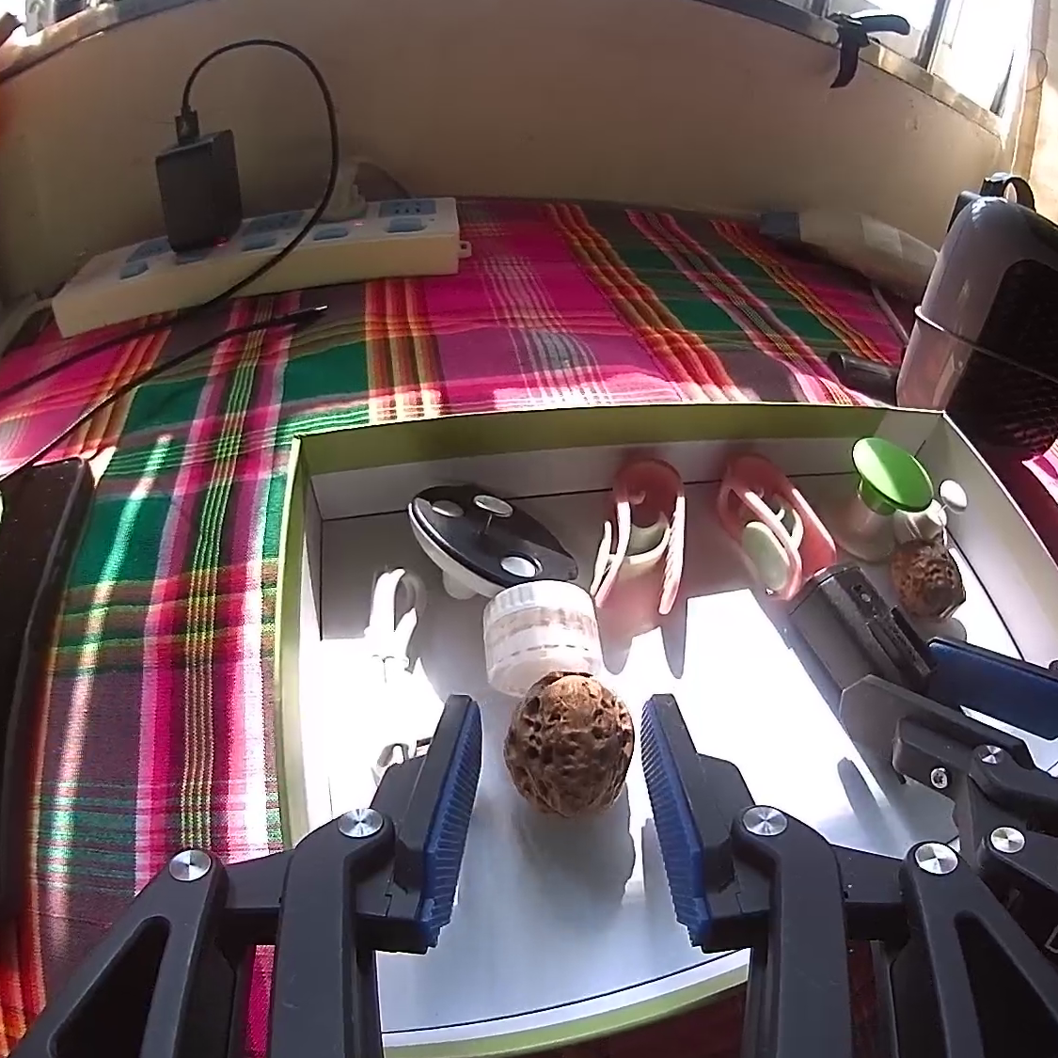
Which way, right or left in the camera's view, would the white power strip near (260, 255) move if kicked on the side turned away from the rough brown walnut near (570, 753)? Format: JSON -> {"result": "right"}
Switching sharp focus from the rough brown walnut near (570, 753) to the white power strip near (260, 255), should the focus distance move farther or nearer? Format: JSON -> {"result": "farther"}
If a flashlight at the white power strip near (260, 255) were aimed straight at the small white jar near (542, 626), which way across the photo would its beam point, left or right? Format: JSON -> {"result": "right"}
